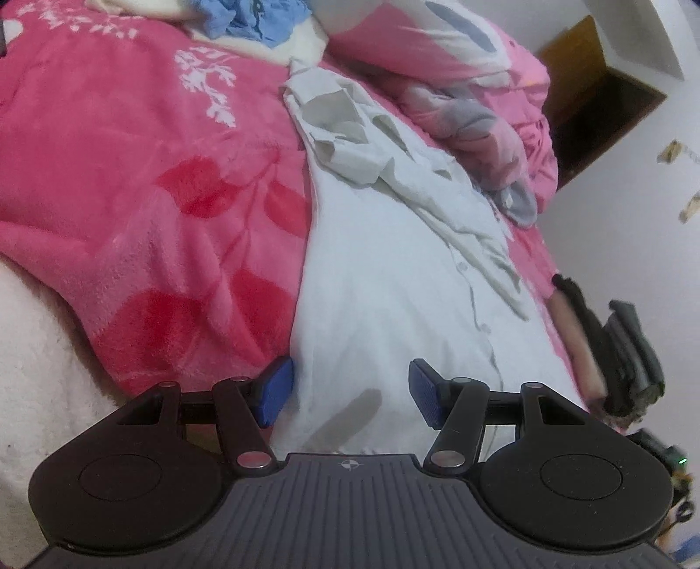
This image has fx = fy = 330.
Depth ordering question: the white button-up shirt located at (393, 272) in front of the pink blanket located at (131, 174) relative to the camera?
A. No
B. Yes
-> A. No
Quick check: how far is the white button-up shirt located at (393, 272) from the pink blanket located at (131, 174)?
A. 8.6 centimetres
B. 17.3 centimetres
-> B. 17.3 centimetres
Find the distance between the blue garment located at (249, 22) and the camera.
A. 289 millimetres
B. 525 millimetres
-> A. 289 millimetres
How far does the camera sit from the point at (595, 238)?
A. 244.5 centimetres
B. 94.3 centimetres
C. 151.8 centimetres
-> C. 151.8 centimetres
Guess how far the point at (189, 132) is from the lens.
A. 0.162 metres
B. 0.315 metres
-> A. 0.162 metres
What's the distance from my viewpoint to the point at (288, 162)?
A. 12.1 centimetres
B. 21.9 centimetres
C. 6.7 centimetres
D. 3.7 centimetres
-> B. 21.9 centimetres
